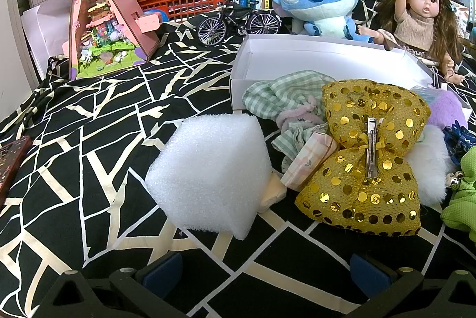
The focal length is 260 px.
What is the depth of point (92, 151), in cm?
22.4
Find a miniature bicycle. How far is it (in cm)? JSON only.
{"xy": [247, 20], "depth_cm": 44.8}
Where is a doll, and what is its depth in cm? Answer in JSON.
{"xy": [419, 16], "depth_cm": 37.2}
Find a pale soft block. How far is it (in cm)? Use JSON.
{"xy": [209, 178], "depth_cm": 12.9}
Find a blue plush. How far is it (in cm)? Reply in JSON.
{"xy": [320, 3], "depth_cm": 35.8}
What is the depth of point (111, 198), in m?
0.184
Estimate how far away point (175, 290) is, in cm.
13.9
